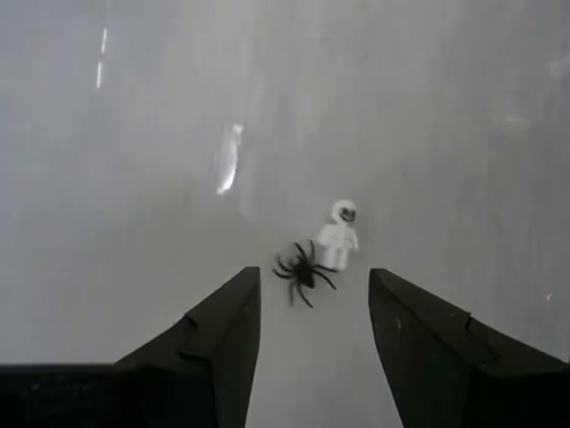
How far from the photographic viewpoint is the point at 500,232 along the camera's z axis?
0.23 m

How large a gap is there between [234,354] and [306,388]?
0.477 feet

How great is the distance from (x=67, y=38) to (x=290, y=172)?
116mm

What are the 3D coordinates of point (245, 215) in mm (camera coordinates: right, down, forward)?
(-20, 1, 189)

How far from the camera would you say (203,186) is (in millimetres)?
183

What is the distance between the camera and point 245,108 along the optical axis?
0.19 metres

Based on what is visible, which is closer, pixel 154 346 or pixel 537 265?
pixel 154 346

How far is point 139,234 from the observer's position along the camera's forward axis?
0.577 ft

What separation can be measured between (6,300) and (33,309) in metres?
0.01

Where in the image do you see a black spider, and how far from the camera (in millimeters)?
(302, 274), 197 millimeters

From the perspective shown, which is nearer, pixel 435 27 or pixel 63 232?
pixel 63 232

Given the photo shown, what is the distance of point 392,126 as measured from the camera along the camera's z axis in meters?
0.21

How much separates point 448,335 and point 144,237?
0.14 meters

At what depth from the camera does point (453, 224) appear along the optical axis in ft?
0.73

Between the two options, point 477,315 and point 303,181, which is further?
point 477,315

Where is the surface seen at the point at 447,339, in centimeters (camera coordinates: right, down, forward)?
(2.8, 2.2, 6.7)

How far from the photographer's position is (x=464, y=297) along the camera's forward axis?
0.741 ft

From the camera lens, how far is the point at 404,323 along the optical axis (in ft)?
0.27
